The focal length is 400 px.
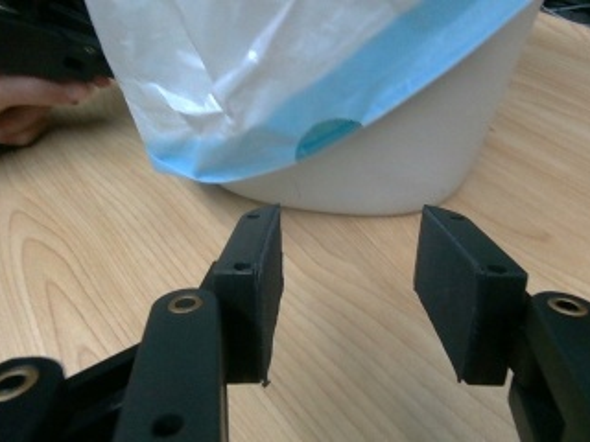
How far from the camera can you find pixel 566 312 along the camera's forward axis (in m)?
0.07

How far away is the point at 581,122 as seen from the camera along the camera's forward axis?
0.919 feet

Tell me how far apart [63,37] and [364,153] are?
184 millimetres

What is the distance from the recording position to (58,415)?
0.06 m

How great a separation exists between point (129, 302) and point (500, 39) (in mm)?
212

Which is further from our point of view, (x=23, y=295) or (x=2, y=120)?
(x=2, y=120)

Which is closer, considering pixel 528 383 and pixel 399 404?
pixel 528 383

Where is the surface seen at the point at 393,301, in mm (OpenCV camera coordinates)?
(51, 41, 204)

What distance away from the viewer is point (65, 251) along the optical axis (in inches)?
9.40

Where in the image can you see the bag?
(244, 74)

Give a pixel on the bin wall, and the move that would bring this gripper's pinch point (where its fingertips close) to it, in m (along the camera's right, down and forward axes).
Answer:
[401, 157], offset (0.039, -0.038, 0.085)

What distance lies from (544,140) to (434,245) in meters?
0.23

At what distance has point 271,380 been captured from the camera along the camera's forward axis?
0.18 metres

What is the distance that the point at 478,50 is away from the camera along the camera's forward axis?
0.15m

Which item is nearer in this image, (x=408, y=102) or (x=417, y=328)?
(x=408, y=102)

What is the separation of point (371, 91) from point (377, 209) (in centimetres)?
9.3

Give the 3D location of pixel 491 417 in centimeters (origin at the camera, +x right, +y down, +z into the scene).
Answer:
(8.4, 8.4, 16.7)

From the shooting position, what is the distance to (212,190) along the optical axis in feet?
0.86

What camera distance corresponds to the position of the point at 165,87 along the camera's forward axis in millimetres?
176
